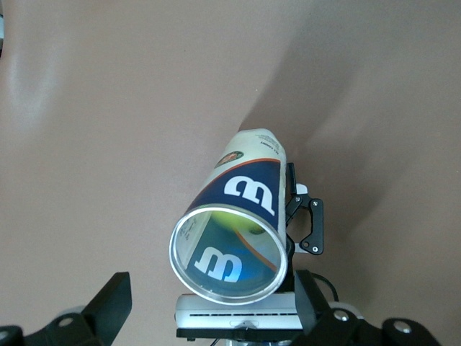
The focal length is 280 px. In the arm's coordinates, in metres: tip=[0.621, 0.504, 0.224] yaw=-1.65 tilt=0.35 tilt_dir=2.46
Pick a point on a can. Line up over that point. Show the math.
Can: at (210, 243)
Spot straight below the gripper: (255, 157)
Error right in the picture: about -0.011 m
Error up in the picture: about -0.003 m
Picture right, in the arm's axes = (cos(yaw), sin(yaw)) = (cos(-1.65), sin(-1.65)) = (-0.079, -0.997)
Picture up, in the arm's axes = (-sin(yaw), cos(yaw)) = (0.997, -0.079)
Move = error right * picture right + error up * picture up = -0.011 * (-0.079, -0.997) + (-0.003) * (0.997, -0.079) = (-0.002, 0.011) m
Target = tip + move = (0.621, 0.504) + (-0.002, 0.011) = (0.619, 0.515) m
Length of the move = sqrt((-0.002)^2 + 0.011^2) = 0.011 m
Lined up before moving (within 0.02 m)? 0.011 < 0.02, so yes
